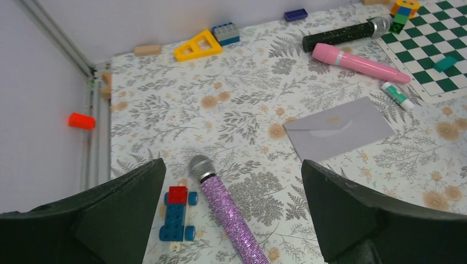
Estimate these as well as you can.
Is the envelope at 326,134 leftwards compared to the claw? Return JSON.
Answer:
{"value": false}
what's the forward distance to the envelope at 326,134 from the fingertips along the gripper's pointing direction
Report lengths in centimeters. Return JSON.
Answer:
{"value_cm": 25.4}
